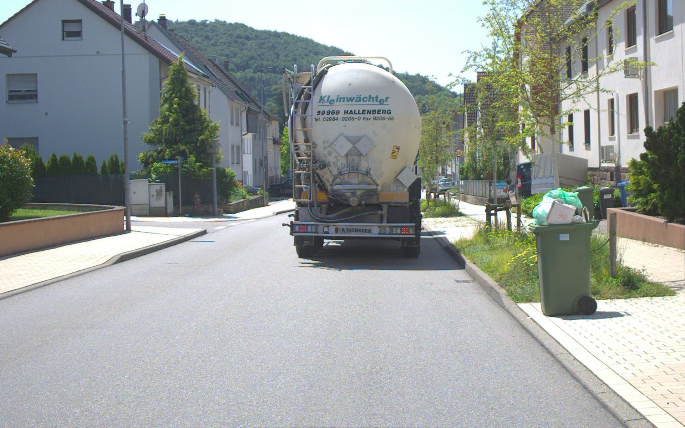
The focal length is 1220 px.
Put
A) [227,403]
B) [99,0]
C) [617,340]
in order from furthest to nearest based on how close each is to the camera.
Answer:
1. [99,0]
2. [617,340]
3. [227,403]

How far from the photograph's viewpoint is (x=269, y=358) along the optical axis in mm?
10681

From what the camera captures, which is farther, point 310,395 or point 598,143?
point 598,143

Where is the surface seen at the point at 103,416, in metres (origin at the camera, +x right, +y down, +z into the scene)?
(-1.55, 1.35, 8.04)

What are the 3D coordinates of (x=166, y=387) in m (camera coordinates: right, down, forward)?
(-1.31, 1.33, 9.19)

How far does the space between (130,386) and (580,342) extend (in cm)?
446

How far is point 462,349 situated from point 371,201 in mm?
11071

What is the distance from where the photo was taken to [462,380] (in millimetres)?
9651

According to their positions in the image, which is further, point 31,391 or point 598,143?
point 598,143

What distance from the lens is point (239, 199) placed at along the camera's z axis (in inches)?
2433

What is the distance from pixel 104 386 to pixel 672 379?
432cm

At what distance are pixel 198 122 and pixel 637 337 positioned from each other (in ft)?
141

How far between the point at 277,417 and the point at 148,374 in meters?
2.08

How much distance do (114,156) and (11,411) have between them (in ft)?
163

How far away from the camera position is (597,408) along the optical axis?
8.46m

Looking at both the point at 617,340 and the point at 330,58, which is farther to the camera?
the point at 330,58

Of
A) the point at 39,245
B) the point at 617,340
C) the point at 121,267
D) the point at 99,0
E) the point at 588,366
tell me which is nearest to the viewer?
the point at 588,366

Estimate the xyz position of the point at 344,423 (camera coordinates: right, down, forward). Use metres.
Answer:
(0.03, 1.37, 7.92)

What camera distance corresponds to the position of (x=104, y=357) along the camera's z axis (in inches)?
423

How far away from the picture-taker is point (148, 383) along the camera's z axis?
9.40 meters

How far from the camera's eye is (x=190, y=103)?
53.0 metres

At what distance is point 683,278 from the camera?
17073 millimetres

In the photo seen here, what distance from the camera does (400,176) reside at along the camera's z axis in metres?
22.6
